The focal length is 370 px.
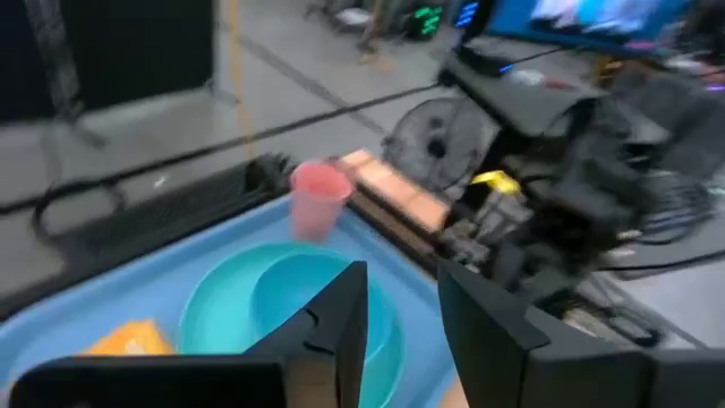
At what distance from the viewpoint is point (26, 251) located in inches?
48.01

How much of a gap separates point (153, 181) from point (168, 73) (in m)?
0.520

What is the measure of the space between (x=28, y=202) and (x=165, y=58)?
0.796m

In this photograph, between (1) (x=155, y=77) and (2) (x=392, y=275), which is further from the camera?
(1) (x=155, y=77)

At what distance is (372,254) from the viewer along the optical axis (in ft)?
1.803

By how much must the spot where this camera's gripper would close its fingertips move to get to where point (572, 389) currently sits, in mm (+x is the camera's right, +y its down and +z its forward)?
(17, 5, -62)

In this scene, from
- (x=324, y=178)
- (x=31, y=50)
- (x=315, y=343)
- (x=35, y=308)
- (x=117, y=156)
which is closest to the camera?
(x=315, y=343)

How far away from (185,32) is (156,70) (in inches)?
8.46

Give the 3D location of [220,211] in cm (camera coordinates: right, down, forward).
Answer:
(-20.7, 0.4, 52.4)

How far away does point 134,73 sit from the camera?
1581 millimetres

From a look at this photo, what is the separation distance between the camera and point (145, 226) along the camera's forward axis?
1.674ft

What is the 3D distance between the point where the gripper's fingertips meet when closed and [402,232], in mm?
474

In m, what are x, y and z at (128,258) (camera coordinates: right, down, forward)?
(-0.278, 0.059, 0.427)

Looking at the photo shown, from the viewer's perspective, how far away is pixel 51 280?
1.247 ft

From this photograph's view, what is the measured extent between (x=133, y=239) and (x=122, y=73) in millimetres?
1466

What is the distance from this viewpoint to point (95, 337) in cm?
37.2

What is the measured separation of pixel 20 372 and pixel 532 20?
123.7 cm

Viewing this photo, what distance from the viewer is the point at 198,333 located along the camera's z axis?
397mm

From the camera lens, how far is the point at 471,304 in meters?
0.080

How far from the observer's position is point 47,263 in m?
1.210

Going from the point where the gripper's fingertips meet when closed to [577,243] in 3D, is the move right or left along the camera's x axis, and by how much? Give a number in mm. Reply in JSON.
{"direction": "right", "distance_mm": 146}

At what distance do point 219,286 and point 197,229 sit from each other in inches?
3.87

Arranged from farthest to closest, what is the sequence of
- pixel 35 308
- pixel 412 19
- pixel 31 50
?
pixel 412 19 → pixel 31 50 → pixel 35 308

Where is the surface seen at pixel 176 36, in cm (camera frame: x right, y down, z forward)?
(-84.0, -76.0, 161.3)

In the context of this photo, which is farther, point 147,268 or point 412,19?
point 412,19

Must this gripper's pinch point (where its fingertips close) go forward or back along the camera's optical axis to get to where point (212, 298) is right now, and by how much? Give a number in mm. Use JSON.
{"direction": "forward", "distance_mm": 318}

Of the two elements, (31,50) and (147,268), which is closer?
(147,268)
